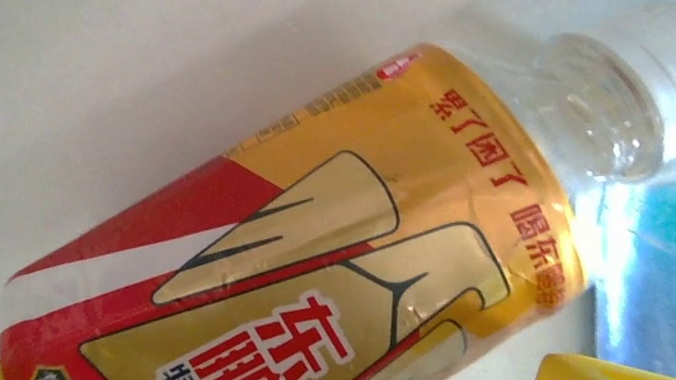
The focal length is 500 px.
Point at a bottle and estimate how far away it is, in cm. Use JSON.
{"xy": [243, 318], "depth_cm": 7.6}
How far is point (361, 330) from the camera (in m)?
0.077
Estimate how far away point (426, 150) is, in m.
0.077
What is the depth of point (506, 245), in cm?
7.5
